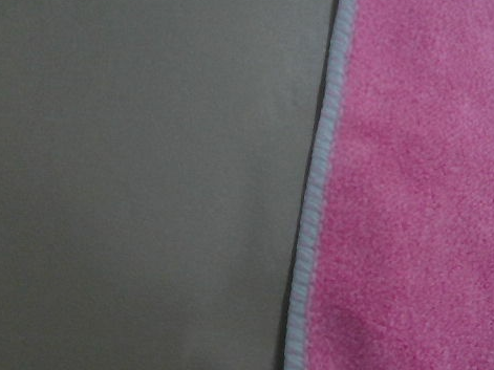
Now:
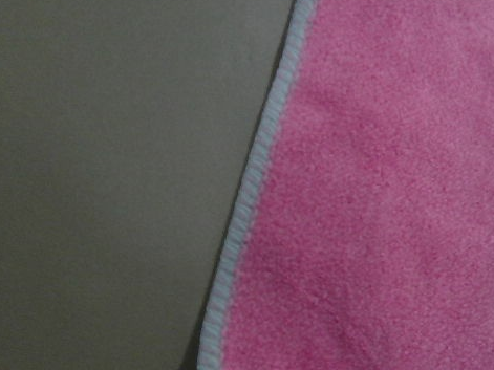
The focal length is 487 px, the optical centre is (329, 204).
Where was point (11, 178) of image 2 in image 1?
[91, 255]
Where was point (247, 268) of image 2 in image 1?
[316, 308]
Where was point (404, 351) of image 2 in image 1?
[472, 367]
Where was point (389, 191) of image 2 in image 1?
[442, 211]
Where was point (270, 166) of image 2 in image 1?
[325, 205]
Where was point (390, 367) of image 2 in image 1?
out of view
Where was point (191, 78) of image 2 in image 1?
[242, 131]
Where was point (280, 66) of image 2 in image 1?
[324, 105]
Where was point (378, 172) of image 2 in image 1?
[428, 194]
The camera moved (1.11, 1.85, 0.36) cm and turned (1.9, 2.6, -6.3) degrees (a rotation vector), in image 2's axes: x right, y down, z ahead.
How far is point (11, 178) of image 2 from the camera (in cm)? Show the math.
In image 1: (91, 255)
Lens distortion: small
With the camera's turn undone = (91, 255) rotated by (-1.9, -2.6, 6.3) degrees = (57, 244)
Disparity in y = 244 − 178 = 66 px
Pixels from centre = 244 − 204 = 40 px
Depth = (focal length × move down − pixels from centre × move ahead) ÷ disparity = (487 × 1.85 − 40 × 0.36) ÷ 66 = (900.95 − 14.4) ÷ 66 = 886.55 ÷ 66 = 13.4 cm
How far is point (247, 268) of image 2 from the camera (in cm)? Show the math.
In image 1: (316, 308)
Lens distortion: small
With the camera's turn undone = (316, 308) rotated by (-1.9, -2.6, 6.3) degrees = (281, 322)
Disparity in y = 322 − 268 = 54 px
Pixels from centre = 322 − 204 = 118 px
Depth = (focal length × move down − pixels from centre × move ahead) ÷ disparity = (487 × 1.85 − 118 × 0.36) ÷ 54 = (900.95 − 42.48) ÷ 54 = 858.47 ÷ 54 = 15.9 cm
